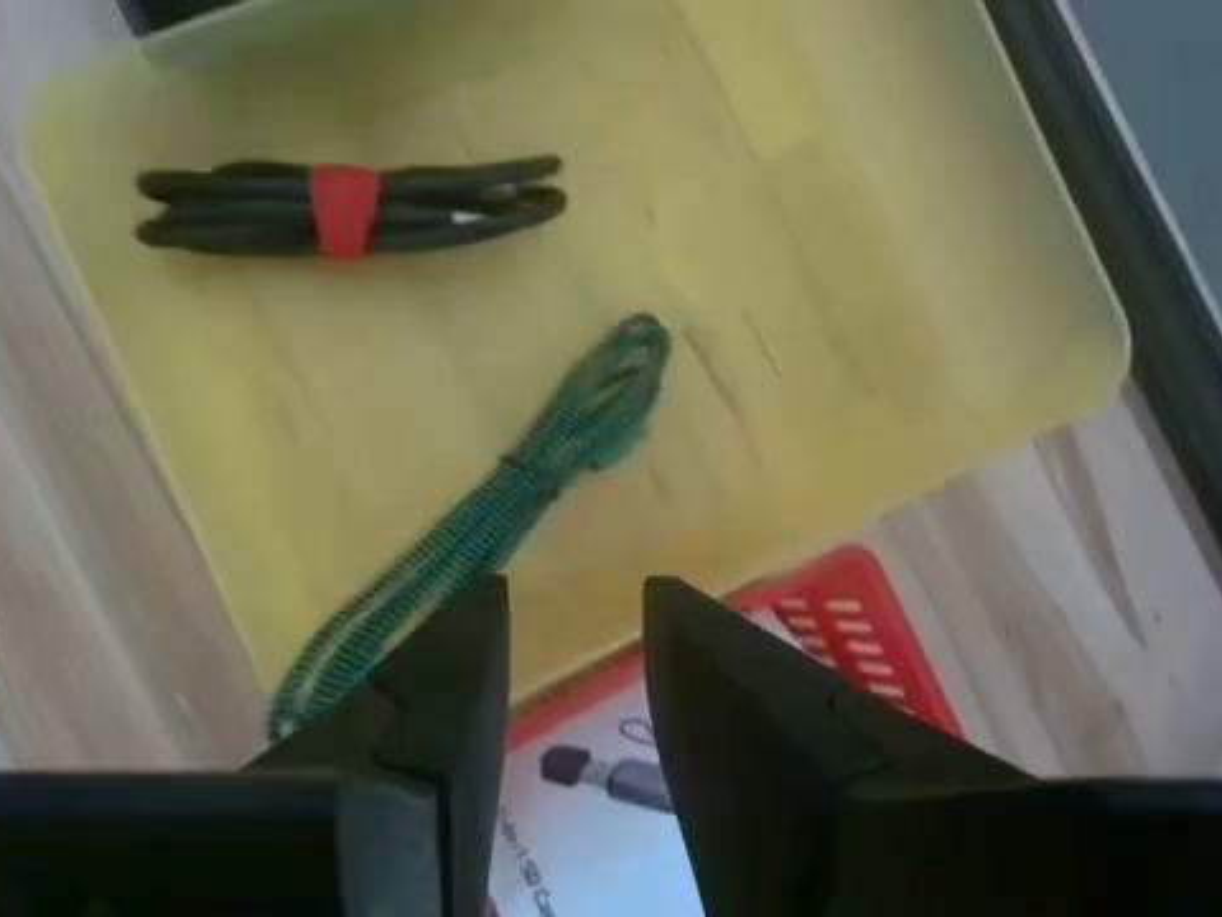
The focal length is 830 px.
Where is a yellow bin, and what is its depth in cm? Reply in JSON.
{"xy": [821, 212], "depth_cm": 29.4}
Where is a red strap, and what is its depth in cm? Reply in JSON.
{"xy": [339, 182], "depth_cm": 24.3}
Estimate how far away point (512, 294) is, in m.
0.279
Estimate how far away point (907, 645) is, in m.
0.232
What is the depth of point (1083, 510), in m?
0.303
